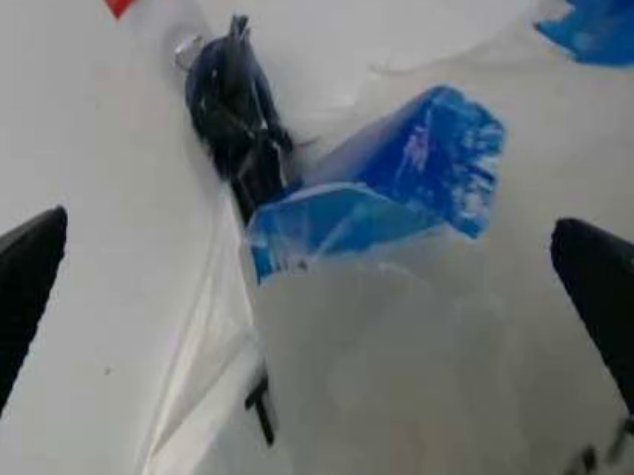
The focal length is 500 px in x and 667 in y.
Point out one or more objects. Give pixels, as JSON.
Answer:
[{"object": "garbage bag", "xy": [423, 405]}]

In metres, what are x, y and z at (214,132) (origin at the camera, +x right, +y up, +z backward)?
(-0.060, 0.046, -0.283)

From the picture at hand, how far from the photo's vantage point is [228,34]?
0.29m

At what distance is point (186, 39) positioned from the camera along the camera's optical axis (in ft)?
1.00

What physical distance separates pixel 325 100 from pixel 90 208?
0.16 m

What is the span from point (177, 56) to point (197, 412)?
16.0 centimetres

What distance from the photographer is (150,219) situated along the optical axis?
11.15 inches

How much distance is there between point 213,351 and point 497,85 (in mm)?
277

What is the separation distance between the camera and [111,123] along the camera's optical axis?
0.918 ft

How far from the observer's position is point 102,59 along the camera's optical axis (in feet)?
0.92

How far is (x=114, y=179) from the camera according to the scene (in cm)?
27.7

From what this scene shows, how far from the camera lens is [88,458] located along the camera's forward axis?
256 mm

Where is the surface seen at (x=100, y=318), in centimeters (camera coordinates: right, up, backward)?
(-12.0, -3.4, -26.6)

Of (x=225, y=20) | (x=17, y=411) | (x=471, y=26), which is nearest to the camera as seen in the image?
(x=17, y=411)

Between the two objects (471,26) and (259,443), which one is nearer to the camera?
(259,443)

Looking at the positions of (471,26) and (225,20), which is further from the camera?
(471,26)

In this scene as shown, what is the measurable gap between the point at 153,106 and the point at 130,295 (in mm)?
86

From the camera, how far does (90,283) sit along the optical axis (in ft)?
0.87
